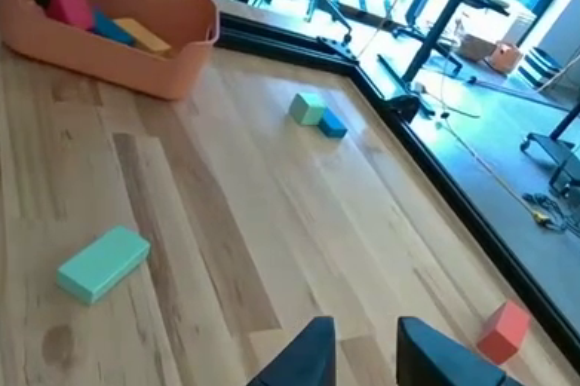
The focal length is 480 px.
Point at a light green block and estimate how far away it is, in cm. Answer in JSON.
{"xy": [111, 257], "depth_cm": 33.2}
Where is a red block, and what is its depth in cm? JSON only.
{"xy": [68, 9], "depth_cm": 44.6}
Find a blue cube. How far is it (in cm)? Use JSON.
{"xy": [333, 126], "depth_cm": 61.7}
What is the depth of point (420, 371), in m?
0.09
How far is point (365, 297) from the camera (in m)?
0.44
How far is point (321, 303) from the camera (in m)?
0.41
